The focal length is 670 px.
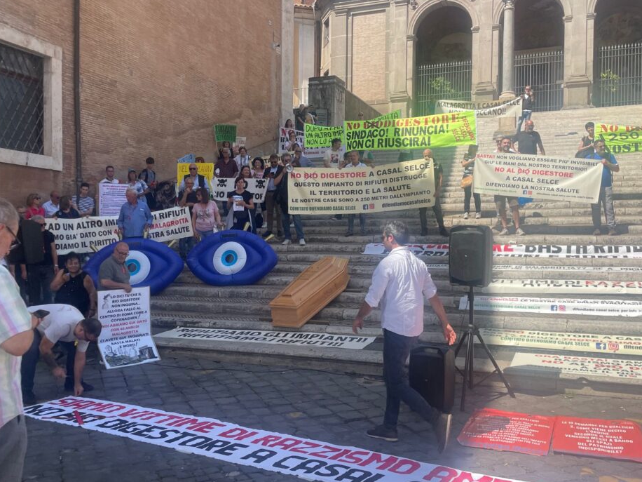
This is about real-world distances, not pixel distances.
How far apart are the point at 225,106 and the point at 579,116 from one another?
12.3m

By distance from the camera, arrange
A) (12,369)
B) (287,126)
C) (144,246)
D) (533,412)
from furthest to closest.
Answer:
(287,126), (144,246), (533,412), (12,369)

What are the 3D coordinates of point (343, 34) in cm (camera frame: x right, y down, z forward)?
(106, -952, 3114)

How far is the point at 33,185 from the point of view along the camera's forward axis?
13.3m

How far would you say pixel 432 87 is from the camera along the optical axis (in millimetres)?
30169

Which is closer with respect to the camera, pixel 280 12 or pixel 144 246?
pixel 144 246

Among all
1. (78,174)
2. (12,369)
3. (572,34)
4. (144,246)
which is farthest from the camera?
(572,34)

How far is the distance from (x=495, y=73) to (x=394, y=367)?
2500 cm

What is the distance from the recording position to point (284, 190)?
512 inches

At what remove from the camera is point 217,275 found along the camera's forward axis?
11.5m

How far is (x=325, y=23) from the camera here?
108 feet

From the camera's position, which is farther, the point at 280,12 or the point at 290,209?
the point at 280,12

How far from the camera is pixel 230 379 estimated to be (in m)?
7.75

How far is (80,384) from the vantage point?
7.26 metres

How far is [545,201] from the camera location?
1376 cm

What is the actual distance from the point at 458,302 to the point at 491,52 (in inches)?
838

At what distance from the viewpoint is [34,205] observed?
1181 centimetres

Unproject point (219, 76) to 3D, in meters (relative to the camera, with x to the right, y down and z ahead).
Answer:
(-3.04, -4.90, 20.21)

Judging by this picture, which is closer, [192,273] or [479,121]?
[192,273]

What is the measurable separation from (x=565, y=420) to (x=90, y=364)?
19.1ft

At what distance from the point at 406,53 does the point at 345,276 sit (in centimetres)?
2135

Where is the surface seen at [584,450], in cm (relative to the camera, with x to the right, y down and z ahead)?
(210, 166, 525)

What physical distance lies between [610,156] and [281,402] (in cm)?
784
